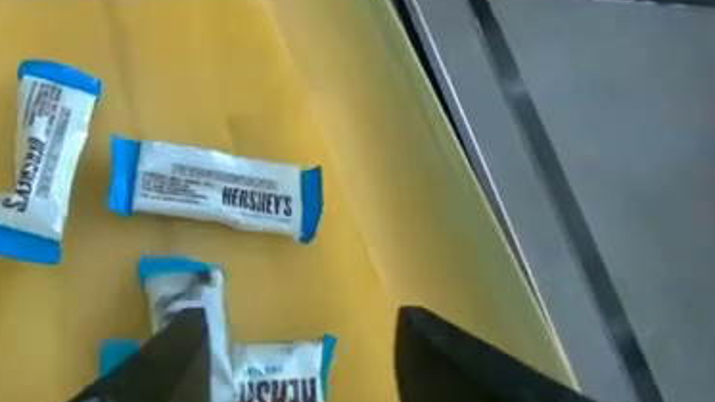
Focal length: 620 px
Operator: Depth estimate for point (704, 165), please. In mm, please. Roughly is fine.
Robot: 1994 mm
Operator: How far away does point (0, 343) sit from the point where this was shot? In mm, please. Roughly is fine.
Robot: 196 mm
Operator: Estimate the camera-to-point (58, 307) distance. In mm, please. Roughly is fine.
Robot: 210 mm
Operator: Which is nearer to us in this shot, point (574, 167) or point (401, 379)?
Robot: Point (401, 379)
